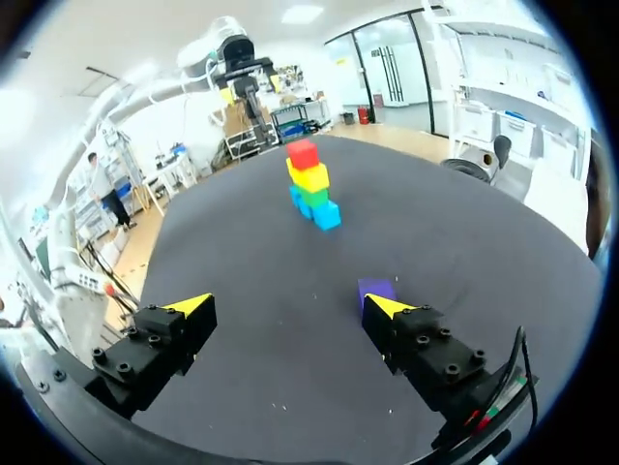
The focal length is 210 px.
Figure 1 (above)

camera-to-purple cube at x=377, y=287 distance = 167mm.
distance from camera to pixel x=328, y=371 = 141mm.
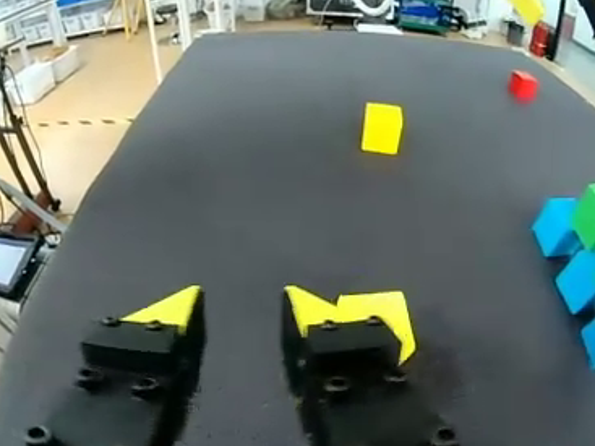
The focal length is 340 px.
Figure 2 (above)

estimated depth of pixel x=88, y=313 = 160mm.
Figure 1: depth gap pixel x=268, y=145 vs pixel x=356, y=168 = 2164mm.
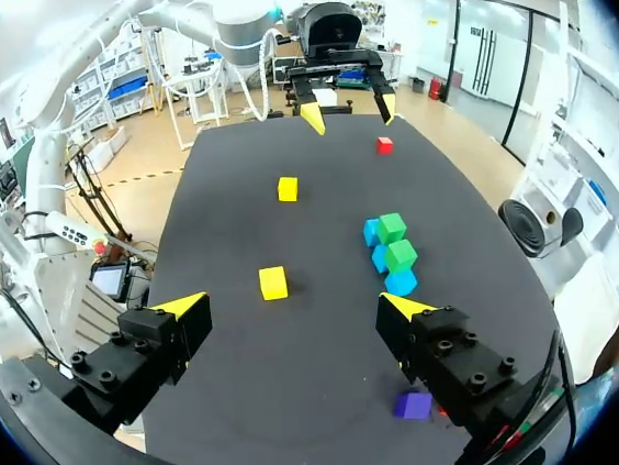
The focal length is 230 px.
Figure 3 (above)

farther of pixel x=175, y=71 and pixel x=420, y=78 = Pixel x=420, y=78.
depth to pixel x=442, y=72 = 3145mm.
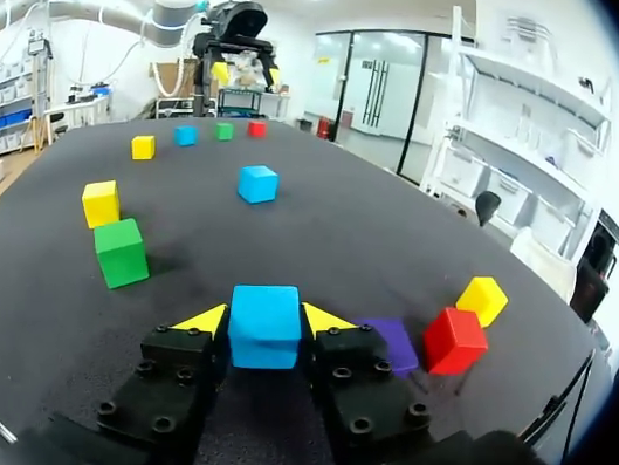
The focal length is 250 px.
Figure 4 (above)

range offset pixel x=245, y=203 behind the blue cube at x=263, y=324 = 150mm.
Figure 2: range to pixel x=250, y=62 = 418mm.
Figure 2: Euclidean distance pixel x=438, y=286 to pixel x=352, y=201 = 84mm.
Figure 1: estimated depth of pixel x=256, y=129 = 2462mm.
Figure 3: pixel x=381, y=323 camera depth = 101mm.
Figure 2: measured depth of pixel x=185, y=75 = 387mm.
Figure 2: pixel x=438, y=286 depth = 185mm.
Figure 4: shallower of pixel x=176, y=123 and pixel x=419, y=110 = Pixel x=176, y=123.
